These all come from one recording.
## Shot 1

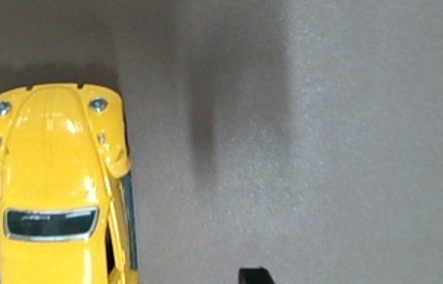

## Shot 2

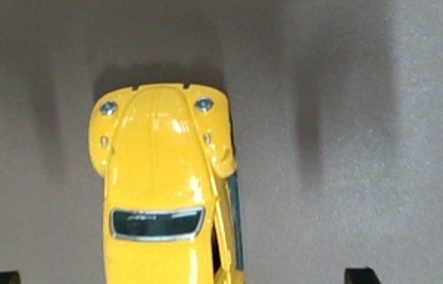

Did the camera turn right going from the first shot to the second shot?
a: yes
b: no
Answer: b
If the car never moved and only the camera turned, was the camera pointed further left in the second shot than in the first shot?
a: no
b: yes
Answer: b
